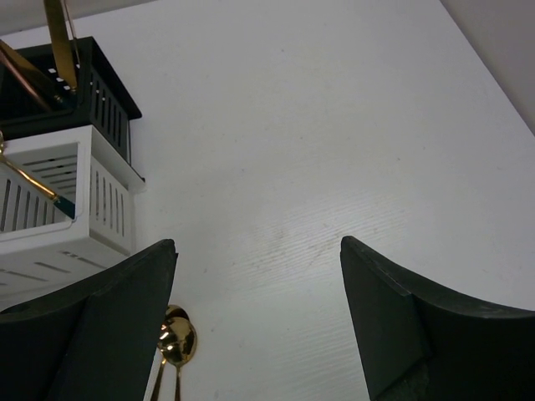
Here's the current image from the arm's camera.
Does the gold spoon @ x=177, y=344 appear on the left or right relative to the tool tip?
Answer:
left
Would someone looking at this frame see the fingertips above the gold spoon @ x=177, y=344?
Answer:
yes
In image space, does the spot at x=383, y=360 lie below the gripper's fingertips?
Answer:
yes
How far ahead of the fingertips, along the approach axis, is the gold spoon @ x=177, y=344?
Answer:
2.2 cm
